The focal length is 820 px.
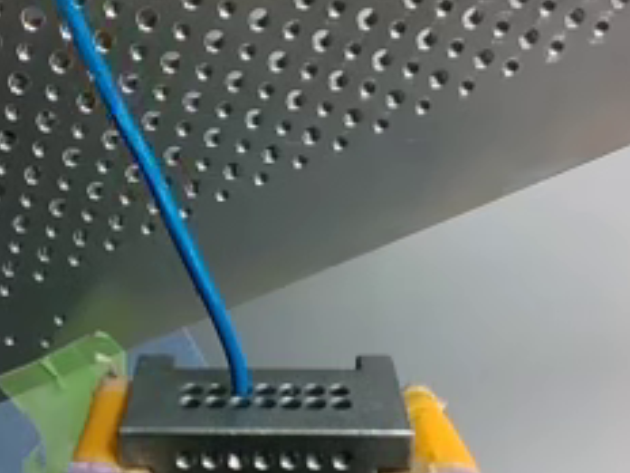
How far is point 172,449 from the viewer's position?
109 mm

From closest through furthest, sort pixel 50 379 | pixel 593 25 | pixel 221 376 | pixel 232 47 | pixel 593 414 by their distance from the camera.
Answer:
pixel 221 376, pixel 232 47, pixel 593 25, pixel 50 379, pixel 593 414

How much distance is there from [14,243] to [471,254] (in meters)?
0.55

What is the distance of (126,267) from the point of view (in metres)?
0.40

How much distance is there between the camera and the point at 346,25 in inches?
13.66

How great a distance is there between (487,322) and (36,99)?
0.59 m

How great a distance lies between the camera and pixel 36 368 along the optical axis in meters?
0.44

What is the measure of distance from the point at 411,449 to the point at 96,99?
27.2 cm

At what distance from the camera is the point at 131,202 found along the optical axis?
0.38m

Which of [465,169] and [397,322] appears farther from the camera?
[397,322]

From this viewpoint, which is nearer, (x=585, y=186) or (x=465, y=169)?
(x=465, y=169)

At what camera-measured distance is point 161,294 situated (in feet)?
1.37

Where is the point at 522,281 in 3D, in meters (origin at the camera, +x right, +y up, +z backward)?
(0.208, -0.046, -0.839)

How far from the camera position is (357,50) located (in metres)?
0.36

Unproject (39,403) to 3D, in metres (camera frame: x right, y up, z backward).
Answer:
(-0.156, -0.095, -0.450)

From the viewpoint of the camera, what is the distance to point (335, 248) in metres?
0.42

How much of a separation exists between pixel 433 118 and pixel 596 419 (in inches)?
19.87
